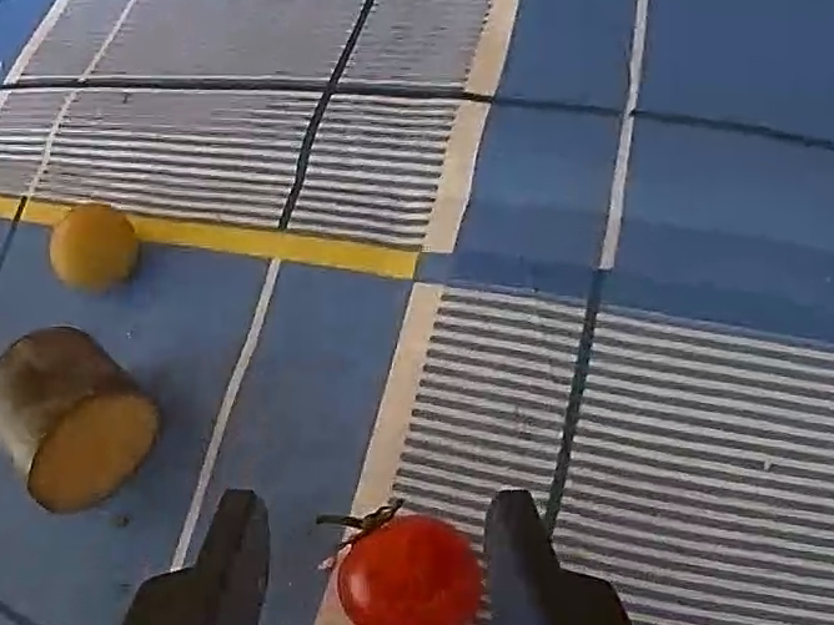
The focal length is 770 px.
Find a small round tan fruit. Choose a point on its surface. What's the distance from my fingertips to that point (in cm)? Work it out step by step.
Where the fingertips would meet: at (380, 517), depth ~ 12.9 cm
Small round tan fruit: at (95, 248), depth ~ 18.8 cm
Forward = object depth - fingertip depth = 18.8 - 12.9 = 5.9 cm
Right of the fingertips ~ -7.3 cm
Down from the fingertips ~ -5.1 cm
Distance = sqrt(forward**2 + right**2 + down**2) = sqrt(5.9**2 + (-7.3)**2 + (-5.1)**2) = 10.7 cm
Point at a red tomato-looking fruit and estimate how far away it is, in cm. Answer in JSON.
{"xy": [407, 575], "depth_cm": 12.9}
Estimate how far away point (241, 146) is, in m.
0.20
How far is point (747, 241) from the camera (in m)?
0.15
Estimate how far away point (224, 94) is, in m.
0.21
